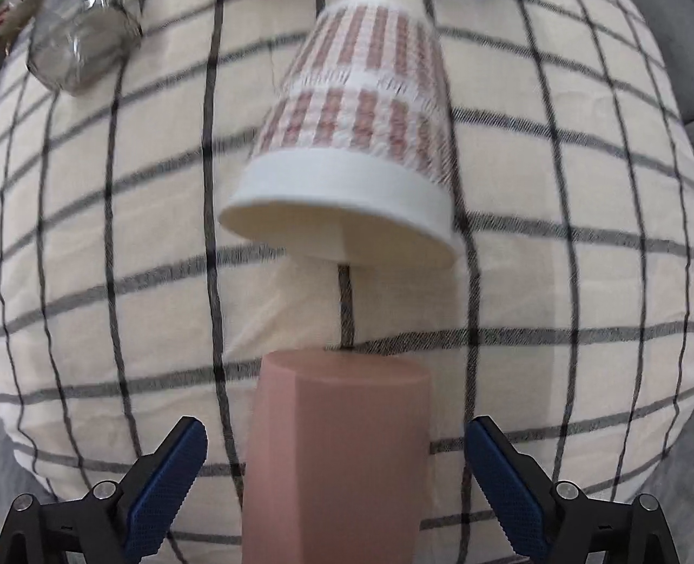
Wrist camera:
range to the patterned cup at 355,135 ... 0.072 meters
which nearer the point at 335,545 or the point at 147,183 ... the point at 335,545
measured depth of the point at 165,277 ... 0.141 meters
